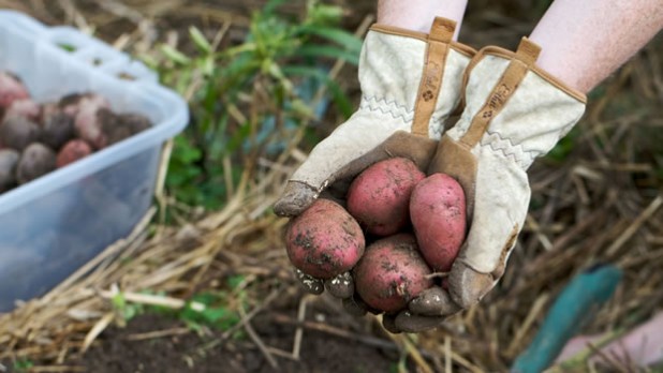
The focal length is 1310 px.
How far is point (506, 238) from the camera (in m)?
1.091
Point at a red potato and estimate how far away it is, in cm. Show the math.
Position in the image: (439, 220)
Endpoints: (437, 174), (442, 271)
Size in the image = √((442 - 437)² + (271 - 174)²) = 97 px
Actual size ≈ 8.1 cm
Distance from the camera = focal length · actual size / size in the image = 1310 · 8.1 / 97 = 109.4 cm
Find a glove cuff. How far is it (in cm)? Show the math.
Position in the image: (515, 105)
Endpoints: (465, 83), (570, 129)
Size in the image = √((570 - 465)² + (129 - 83)²) = 115 px
Actual size ≈ 10.0 cm
Distance from the camera = focal length · actual size / size in the image = 1310 · 10.0 / 115 = 113.9 cm
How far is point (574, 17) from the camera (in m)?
1.137
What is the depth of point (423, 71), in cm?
118.9
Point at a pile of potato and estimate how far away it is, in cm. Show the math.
Position in the image: (383, 233)
Endpoints: (291, 258), (465, 211)
Size in the image = √((465 - 291)² + (258 - 211)²) = 180 px
Actual size ≈ 15.0 cm
Distance from the camera = focal length · actual size / size in the image = 1310 · 15.0 / 180 = 109.2 cm
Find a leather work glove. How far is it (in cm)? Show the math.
Position in the image: (494, 168)
Endpoints: (438, 325), (534, 44)
Size in the image = √((534 - 438)² + (325 - 44)²) = 297 px
Actual size ≈ 25.7 cm
Distance from the camera = focal length · actual size / size in the image = 1310 · 25.7 / 297 = 113.4 cm
